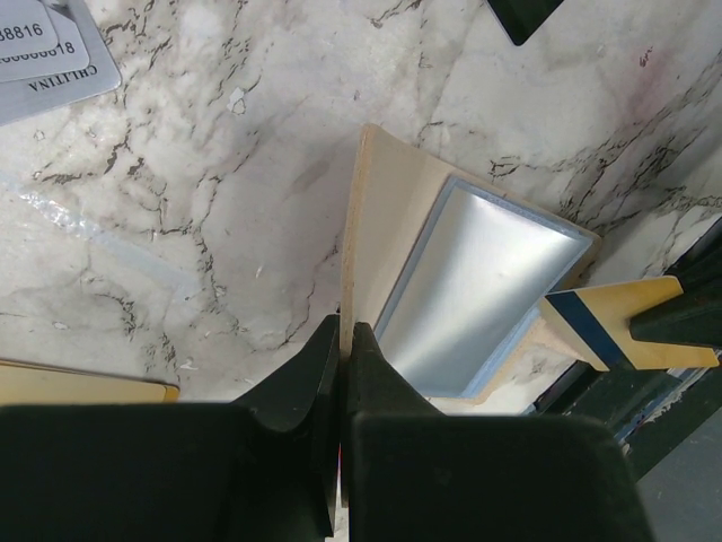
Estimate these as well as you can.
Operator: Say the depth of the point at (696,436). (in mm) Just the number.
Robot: 321
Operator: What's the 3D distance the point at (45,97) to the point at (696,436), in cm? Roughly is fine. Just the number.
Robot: 42
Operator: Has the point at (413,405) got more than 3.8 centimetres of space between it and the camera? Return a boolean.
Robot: True
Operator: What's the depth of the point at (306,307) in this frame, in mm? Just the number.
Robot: 178
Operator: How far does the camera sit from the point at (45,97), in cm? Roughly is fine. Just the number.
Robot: 12
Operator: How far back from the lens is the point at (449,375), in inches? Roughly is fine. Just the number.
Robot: 9
